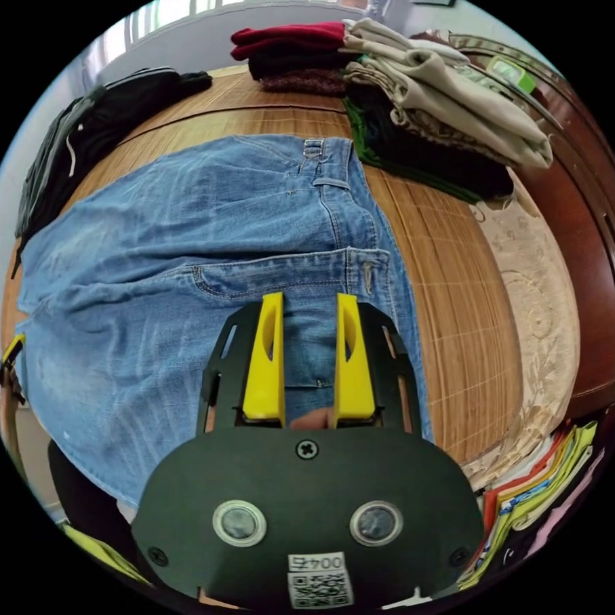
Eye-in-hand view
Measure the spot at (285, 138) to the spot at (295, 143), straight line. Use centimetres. ~1.9cm
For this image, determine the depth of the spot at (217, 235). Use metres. ~0.164m
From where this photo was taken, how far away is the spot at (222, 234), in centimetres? ~16.5cm
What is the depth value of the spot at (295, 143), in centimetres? ~21.6cm
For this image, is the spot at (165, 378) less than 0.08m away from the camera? Nope
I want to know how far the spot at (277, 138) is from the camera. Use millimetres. ~213mm
